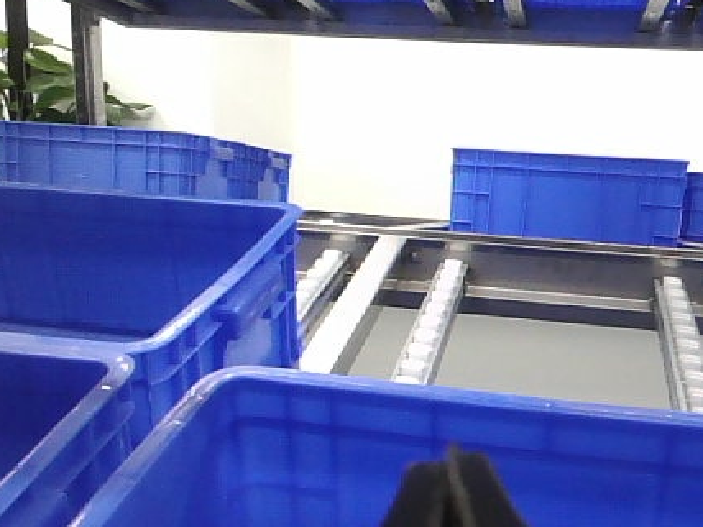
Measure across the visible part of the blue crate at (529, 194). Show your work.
True span ≈ 40.0 cm
Edge pixels: (452, 189), (681, 204)
Span in pixels = √((681 - 452)² + (204 - 189)²) = 229 px
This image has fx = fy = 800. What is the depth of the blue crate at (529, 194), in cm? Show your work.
Depth = focal length · true span / span in pixels = 800 · 40.0 / 229 = 139.7 cm
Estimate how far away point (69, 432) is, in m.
0.435
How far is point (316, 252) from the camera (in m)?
1.147
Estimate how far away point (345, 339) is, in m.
0.861
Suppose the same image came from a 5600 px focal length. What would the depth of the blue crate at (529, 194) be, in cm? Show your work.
Depth = focal length · true span / span in pixels = 5600 · 40.0 / 229 = 978.2 cm
